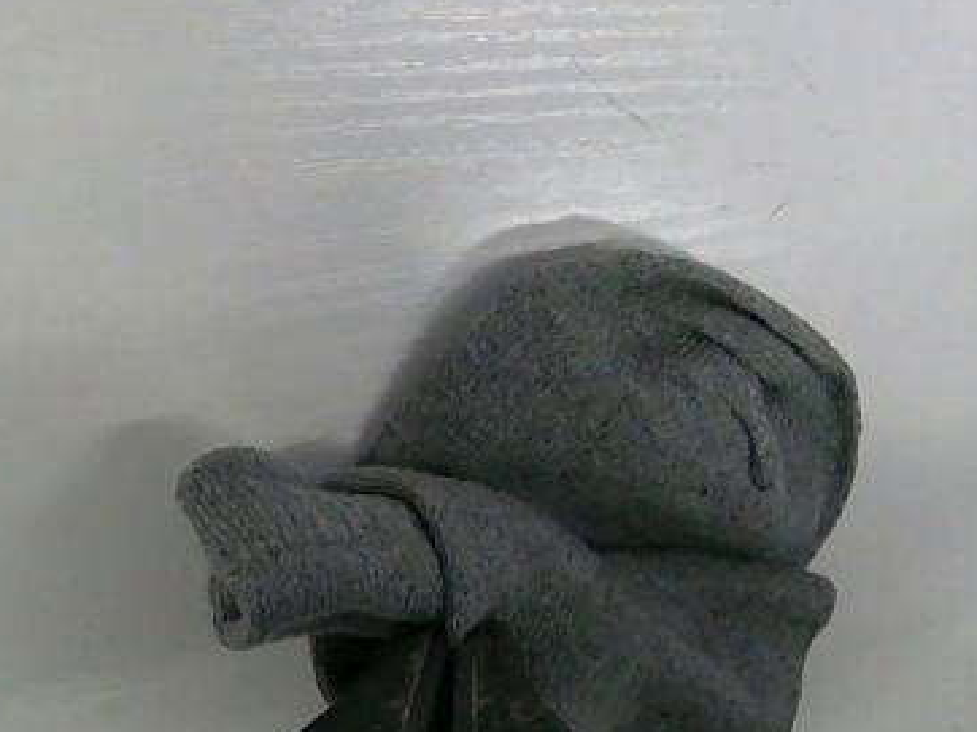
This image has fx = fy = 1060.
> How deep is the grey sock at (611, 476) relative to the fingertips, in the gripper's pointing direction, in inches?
0.8 inches
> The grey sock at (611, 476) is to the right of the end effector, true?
Yep
